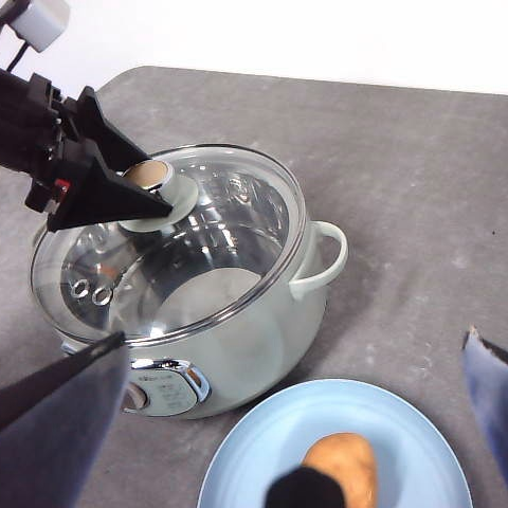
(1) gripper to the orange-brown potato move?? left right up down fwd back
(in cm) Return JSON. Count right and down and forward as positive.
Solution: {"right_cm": 3.2, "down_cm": 18.2, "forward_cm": 14.6}
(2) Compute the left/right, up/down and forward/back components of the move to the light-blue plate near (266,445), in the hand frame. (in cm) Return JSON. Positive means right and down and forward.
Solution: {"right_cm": -2.6, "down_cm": 22.4, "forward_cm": 20.1}
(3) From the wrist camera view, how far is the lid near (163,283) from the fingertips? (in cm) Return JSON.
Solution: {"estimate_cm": 42.1}
